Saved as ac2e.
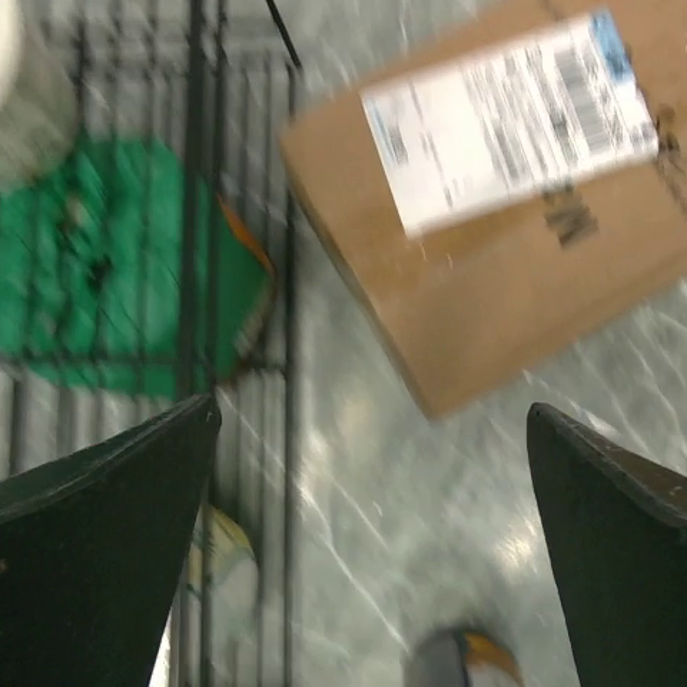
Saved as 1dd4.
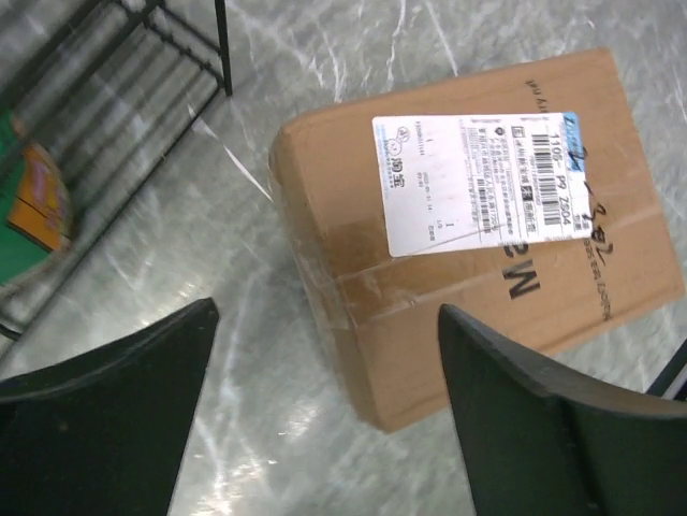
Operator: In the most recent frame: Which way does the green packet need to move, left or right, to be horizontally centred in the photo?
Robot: right
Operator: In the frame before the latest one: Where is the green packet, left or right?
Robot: left
